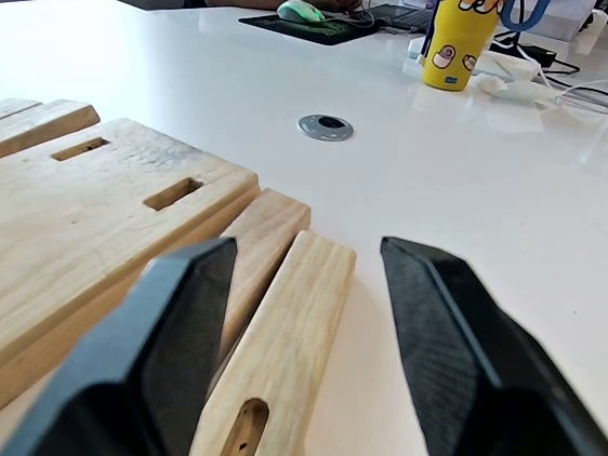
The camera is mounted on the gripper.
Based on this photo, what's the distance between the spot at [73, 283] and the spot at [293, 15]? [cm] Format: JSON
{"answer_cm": 82.3}

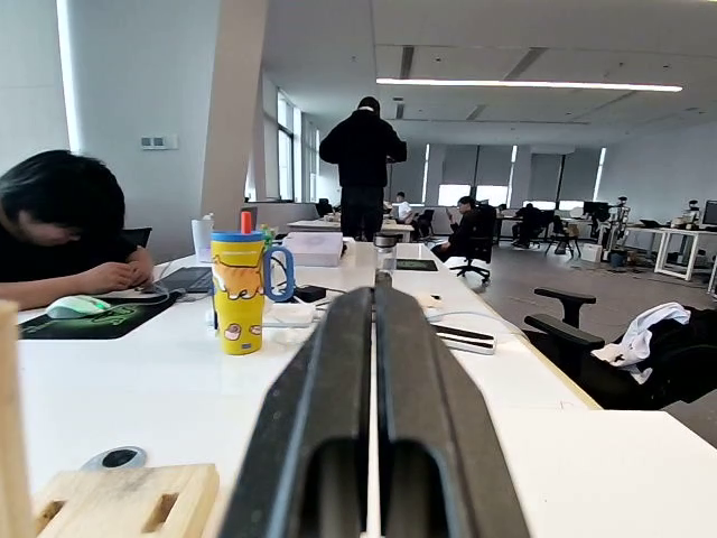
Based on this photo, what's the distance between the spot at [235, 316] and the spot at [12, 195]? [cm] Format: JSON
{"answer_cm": 75.5}

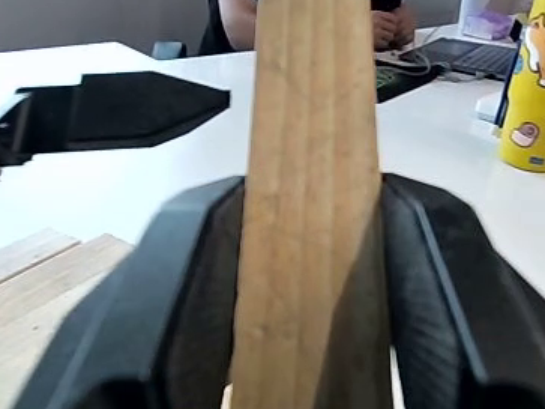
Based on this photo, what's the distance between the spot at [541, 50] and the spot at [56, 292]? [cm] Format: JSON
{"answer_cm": 49.9}

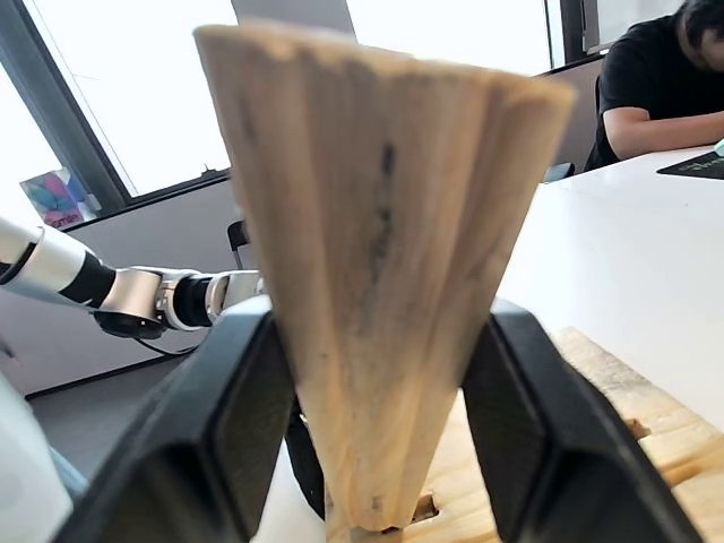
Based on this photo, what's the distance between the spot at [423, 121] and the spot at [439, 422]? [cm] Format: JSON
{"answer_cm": 7.3}

